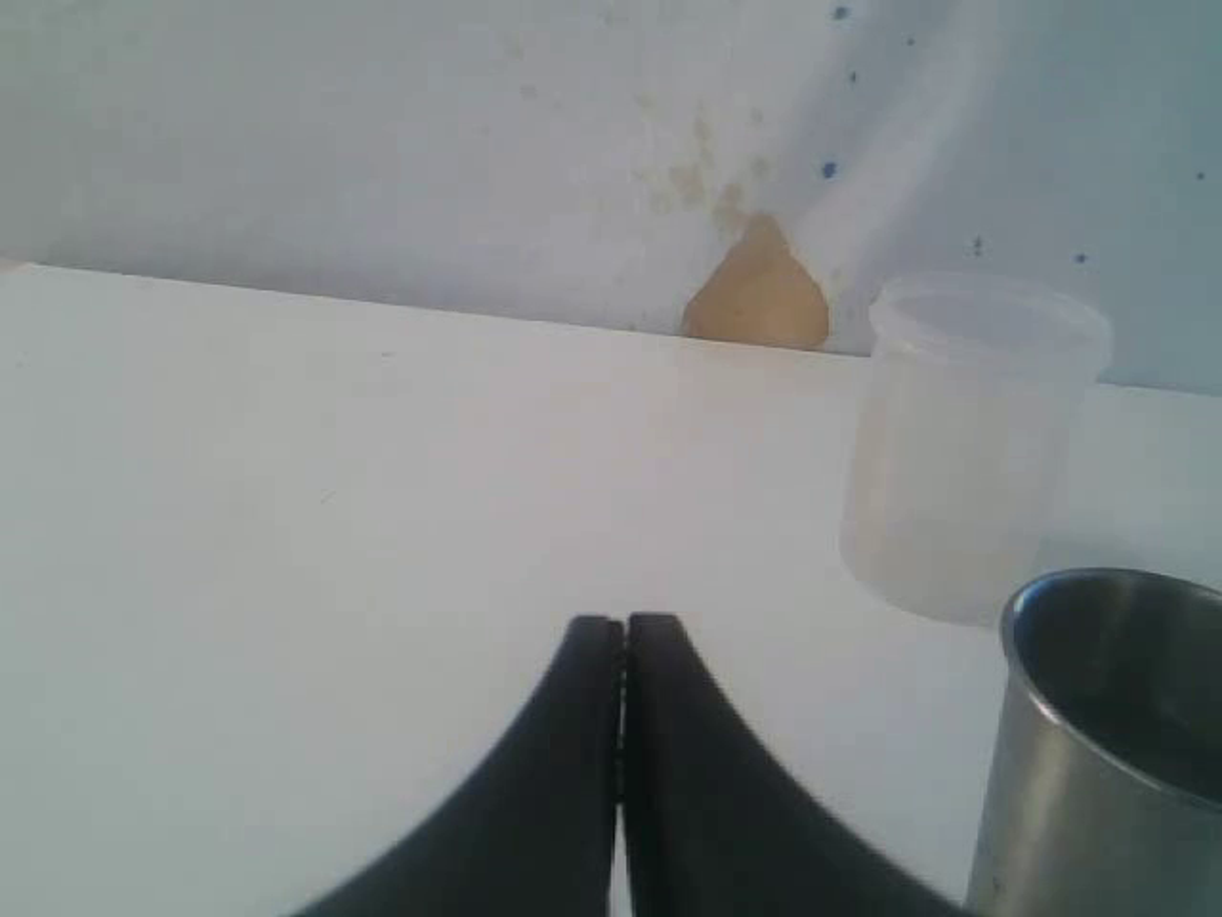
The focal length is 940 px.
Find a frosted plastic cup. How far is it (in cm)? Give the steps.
Location: (986, 363)
Edge pixels: (864, 407), (1058, 479)
Size in the image = sqrt((1058 - 864)^2 + (479 - 407)^2) = 207 px
True size: about 9.0 cm
Depth = focal length * true size / size in the image = 940 * 9.0 / 207 = 40.9 cm
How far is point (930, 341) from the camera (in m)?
0.393
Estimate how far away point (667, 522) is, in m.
0.503
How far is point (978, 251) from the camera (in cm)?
67.2
